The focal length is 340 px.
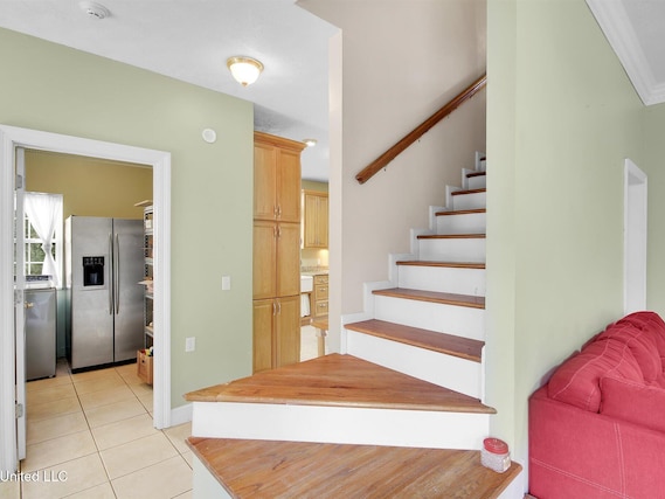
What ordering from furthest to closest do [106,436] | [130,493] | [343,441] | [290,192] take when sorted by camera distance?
[290,192] > [106,436] > [130,493] > [343,441]

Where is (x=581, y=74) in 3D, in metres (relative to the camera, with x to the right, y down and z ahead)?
(1.44, -1.01, 1.95)

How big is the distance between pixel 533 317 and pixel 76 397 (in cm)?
403

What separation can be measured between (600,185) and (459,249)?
3.15ft

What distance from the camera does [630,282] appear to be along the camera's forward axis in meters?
3.12

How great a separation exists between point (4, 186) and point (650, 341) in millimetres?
4154

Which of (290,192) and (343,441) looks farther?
(290,192)

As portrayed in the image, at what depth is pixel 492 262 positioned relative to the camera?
1379mm

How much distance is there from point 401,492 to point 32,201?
17.9ft

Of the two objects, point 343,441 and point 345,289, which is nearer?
point 343,441

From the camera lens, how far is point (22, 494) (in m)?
2.05

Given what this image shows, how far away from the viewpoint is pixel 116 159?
2.64 m

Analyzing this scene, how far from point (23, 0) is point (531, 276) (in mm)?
3006

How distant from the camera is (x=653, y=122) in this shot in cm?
332

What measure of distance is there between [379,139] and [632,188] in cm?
276

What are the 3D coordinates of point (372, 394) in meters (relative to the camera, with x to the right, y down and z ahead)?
(0.18, 0.64, 1.52)

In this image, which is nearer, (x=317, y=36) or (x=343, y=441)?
(x=343, y=441)

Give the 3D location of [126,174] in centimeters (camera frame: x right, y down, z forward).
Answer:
(-301, -110, 509)

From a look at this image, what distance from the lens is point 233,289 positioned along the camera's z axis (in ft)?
10.5

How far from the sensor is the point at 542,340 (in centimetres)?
155

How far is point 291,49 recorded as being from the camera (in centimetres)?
242

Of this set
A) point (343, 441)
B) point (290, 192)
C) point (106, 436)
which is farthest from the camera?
point (290, 192)

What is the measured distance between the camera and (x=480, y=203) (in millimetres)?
2717
